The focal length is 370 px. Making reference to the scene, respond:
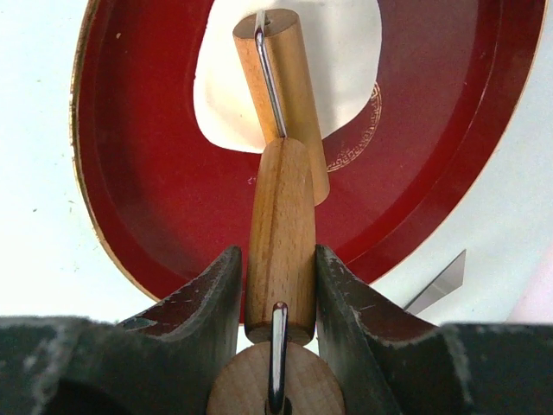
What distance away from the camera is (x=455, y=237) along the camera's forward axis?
41.3 cm

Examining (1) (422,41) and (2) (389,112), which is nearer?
(1) (422,41)

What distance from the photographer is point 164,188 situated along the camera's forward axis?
199mm

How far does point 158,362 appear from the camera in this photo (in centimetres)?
5.0

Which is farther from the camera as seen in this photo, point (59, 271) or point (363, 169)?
point (363, 169)

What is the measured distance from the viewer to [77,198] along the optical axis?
0.183m

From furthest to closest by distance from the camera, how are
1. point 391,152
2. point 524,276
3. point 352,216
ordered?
1. point 524,276
2. point 352,216
3. point 391,152

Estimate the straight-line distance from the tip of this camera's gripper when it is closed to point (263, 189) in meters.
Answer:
0.025

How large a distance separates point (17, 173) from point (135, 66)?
0.233 feet

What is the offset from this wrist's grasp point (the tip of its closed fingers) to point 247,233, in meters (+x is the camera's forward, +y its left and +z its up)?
(0.099, 0.019, 0.000)

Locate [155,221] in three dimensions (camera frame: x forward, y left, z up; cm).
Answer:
(20.8, 6.8, -0.8)

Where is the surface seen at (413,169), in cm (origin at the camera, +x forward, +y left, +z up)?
(30.0, -11.1, 3.0)

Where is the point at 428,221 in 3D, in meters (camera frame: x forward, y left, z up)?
(0.321, -0.131, -0.012)

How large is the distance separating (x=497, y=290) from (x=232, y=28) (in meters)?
0.611

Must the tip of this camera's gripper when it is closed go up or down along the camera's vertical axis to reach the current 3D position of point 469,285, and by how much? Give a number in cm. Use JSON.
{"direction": "down", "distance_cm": 9.2}

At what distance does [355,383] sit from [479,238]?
0.437 m

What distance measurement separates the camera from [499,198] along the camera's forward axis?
0.411 meters

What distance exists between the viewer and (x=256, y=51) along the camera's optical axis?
153 millimetres

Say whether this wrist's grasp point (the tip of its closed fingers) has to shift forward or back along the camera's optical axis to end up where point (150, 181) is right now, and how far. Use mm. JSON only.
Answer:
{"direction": "forward", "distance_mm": 43}

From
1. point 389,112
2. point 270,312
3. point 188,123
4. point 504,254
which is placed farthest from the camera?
point 504,254

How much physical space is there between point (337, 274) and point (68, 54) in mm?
136

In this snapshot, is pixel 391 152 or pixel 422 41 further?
pixel 391 152

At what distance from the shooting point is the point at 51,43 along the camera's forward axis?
0.144 m

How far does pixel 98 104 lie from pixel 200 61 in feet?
0.161

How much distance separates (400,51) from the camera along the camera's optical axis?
22.6cm

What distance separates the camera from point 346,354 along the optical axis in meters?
0.082
